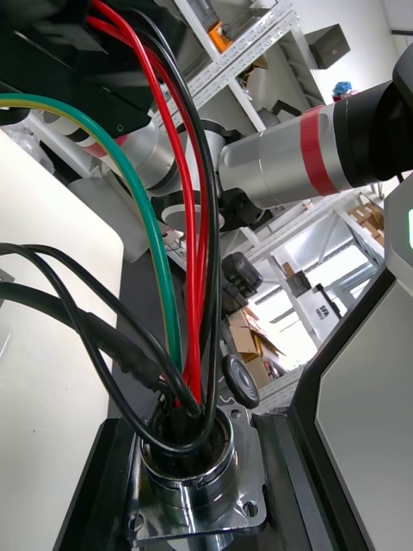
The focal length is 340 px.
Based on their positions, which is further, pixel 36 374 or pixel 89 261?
pixel 89 261

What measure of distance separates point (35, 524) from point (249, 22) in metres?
2.68

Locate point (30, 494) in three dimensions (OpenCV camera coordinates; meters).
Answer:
(-0.195, 0.248, 0.375)

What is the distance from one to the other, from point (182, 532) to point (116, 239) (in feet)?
2.94

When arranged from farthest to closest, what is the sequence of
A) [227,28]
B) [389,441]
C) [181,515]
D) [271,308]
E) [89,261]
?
[271,308]
[227,28]
[89,261]
[389,441]
[181,515]

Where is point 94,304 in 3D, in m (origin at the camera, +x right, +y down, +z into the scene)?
(-0.220, 0.061, 0.678)

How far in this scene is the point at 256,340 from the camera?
2.59 meters

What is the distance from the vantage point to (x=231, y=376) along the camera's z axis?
169.9cm

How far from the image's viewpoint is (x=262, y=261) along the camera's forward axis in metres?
3.15

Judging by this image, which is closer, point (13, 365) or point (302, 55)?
point (13, 365)

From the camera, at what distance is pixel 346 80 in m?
2.53

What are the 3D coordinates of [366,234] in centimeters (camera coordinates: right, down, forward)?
(122.6, -29.8, 252.3)

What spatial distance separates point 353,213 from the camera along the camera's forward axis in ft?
9.10

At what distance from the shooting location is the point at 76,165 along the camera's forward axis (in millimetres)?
2256

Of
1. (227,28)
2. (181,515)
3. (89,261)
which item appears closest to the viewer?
(181,515)

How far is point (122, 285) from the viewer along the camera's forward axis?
2.33 m

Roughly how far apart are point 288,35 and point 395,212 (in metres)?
2.62

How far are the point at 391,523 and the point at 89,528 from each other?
143 mm

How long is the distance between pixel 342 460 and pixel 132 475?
12.9 cm

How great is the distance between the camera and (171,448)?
0.291ft

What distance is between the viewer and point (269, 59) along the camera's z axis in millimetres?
2496

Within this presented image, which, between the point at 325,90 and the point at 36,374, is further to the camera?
the point at 325,90

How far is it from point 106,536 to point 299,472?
49mm
